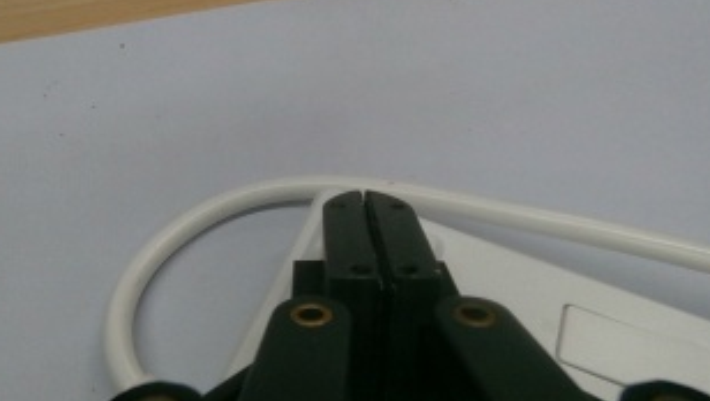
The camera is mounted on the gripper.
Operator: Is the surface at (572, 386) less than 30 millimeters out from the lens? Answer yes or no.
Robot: No
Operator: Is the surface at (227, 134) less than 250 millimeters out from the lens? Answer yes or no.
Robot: Yes
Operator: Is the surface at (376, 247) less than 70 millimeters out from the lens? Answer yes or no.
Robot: No
